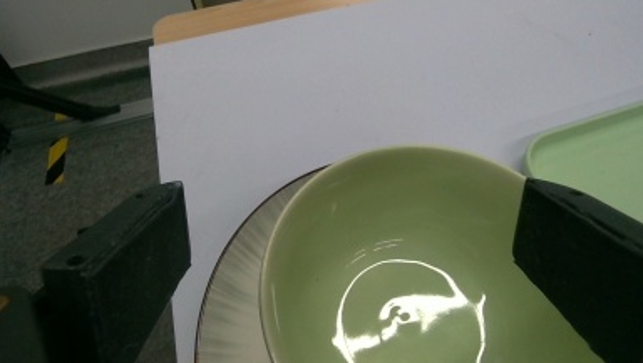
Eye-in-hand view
Depth of the bowl at pixel (411, 258) from the viewer, in centimeters?
19 cm
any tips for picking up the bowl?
grip the rim gently and keep it level
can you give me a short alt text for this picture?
open gripper above glossy green dishware on a white surface
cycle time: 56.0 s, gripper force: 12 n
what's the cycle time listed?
the cycle time is listed as 56.0 s.
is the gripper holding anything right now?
doesn't look like it, the jaws are open
